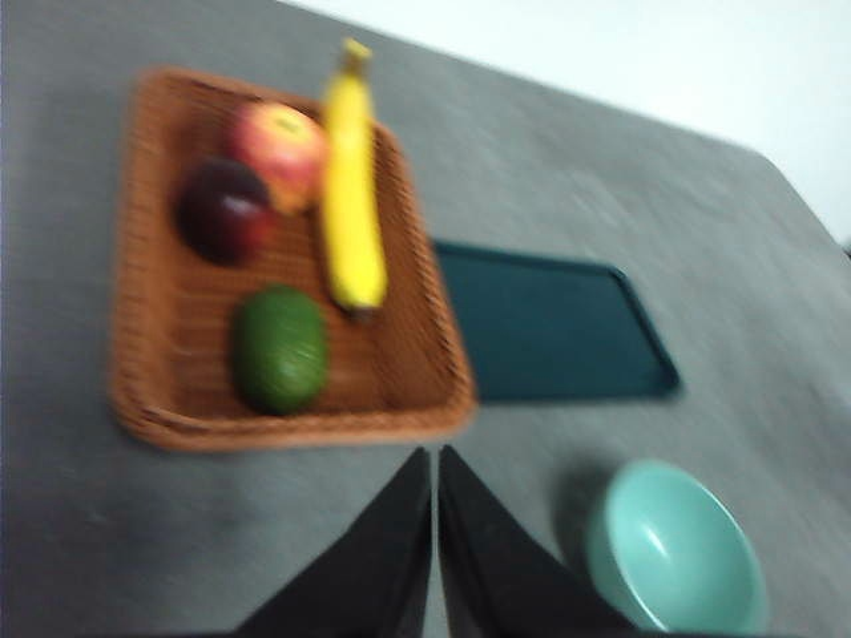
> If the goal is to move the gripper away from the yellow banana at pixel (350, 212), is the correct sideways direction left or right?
right
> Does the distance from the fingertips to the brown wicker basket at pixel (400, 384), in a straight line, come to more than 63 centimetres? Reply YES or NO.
NO
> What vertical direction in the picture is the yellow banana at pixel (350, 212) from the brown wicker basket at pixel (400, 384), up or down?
up
